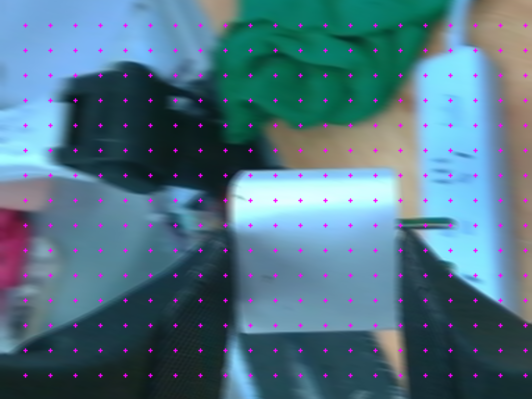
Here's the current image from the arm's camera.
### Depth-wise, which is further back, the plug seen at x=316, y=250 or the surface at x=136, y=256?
The surface at x=136, y=256 lies farther out.

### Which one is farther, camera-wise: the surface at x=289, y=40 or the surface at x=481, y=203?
I think the surface at x=289, y=40.

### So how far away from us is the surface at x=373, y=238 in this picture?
13.7 centimetres, roughly.

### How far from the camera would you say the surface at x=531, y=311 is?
It's roughly 29.5 centimetres from the lens.

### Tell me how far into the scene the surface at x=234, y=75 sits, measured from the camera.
Close to 44.3 centimetres.

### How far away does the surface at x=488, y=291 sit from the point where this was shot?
It's roughly 28.8 centimetres from the lens.

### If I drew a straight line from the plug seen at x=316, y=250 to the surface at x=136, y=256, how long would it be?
About 49.9 centimetres, straight-line.

